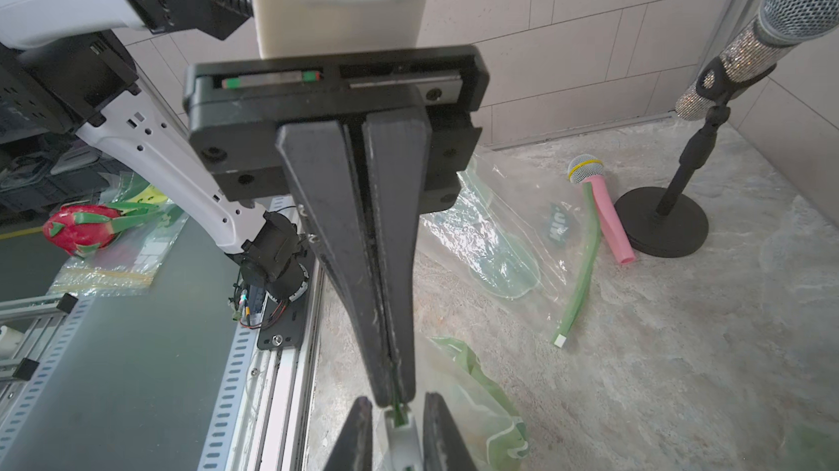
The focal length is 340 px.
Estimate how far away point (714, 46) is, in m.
0.579
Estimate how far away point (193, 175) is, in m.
0.392
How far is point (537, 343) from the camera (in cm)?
43.9
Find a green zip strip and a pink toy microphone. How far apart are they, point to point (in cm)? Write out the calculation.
Green zip strip: pixel (592, 228), depth ≈ 51.5 cm
Pink toy microphone: pixel (586, 170), depth ≈ 53.3 cm
Difference in the image plane ≈ 8.6 cm
Depth difference = 53.3 - 51.5 = 1.8 cm
Total distance = √(difference in the image plane² + depth difference²) = √(8.6² + 1.8²) = 8.8 cm
